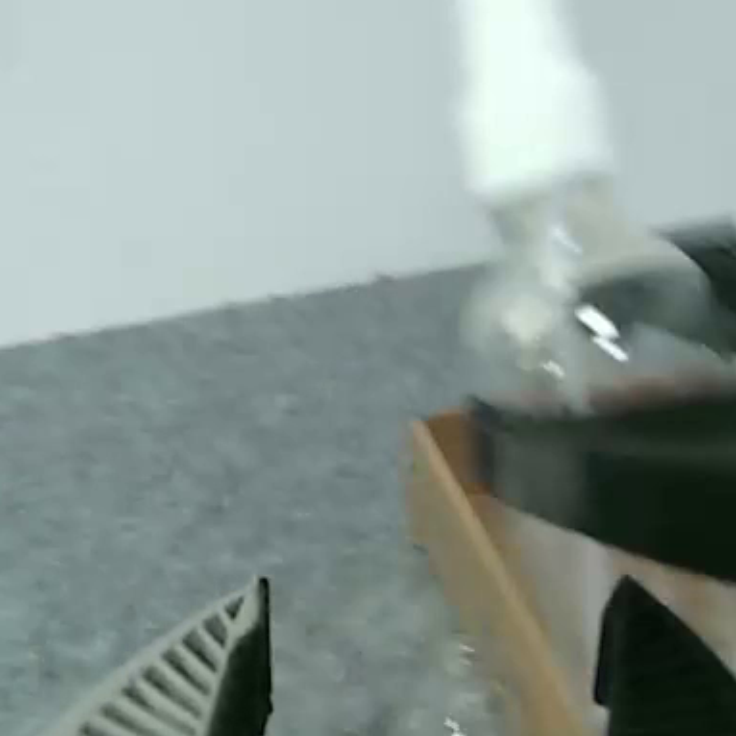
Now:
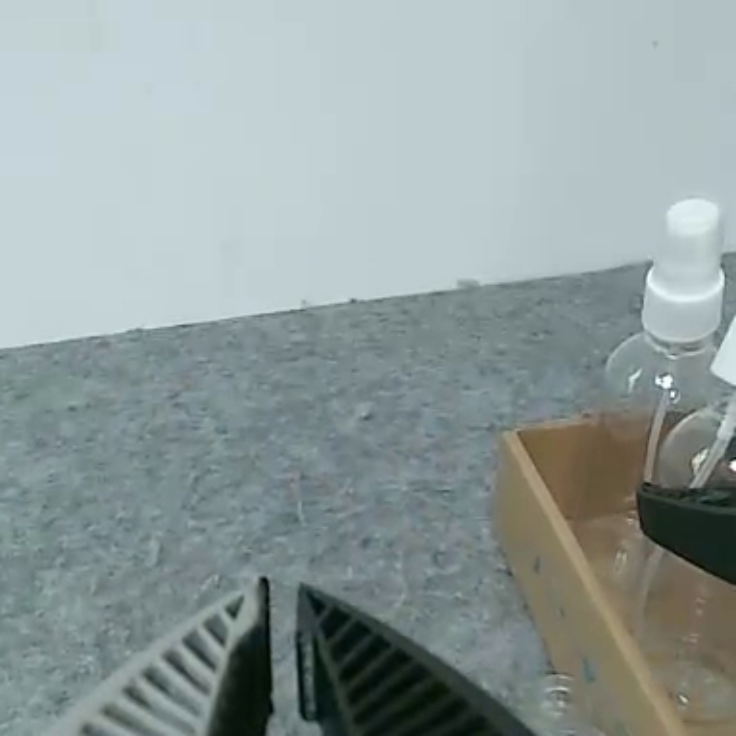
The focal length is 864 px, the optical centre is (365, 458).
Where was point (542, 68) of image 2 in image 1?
[439, 67]
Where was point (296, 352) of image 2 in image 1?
[219, 350]
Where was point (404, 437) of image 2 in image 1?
[324, 427]
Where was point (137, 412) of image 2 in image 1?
[65, 416]
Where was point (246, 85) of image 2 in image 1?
[153, 93]
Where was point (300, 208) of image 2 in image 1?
[215, 210]
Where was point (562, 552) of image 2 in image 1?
[463, 527]
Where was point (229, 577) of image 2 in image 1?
[161, 570]
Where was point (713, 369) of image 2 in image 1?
moved
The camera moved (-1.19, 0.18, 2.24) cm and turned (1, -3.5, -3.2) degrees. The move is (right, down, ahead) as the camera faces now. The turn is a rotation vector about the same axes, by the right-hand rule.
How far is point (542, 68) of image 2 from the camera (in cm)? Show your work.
Same point in image 1: (439, 67)
Lens distortion: small
With the camera's turn undone = (439, 67) rotated by (-1, 3.5, 3.2) degrees = (513, 88)
Shift in x = 513 - 542 = -29 px
Pixels from centre = 513 - 365 = 148 px
Depth = (focal length · move right - pixels from centre · move ahead) / shift = (864 · (-1.19) - 148 · 2.24) / (-29) = (-1028.16 - 331.52) / (-29) = -1359.68 / (-29) = 46.9 cm
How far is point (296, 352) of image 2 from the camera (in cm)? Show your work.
Same point in image 1: (219, 350)
Lens distortion: small
With the camera's turn undone = (219, 350) rotated by (-1, 3.5, 3.2) degrees = (279, 360)
Shift in x = 279 - 296 = -17 px
Pixels from centre = 279 - 365 = -86 px
Depth = (focal length · move right - pixels from centre · move ahead) / shift = (864 · (-1.19) - (-86) · 2.24) / (-17) = (-1028.16 - (-192.64)) / (-17) = -835.52 / (-17) = 49.1 cm
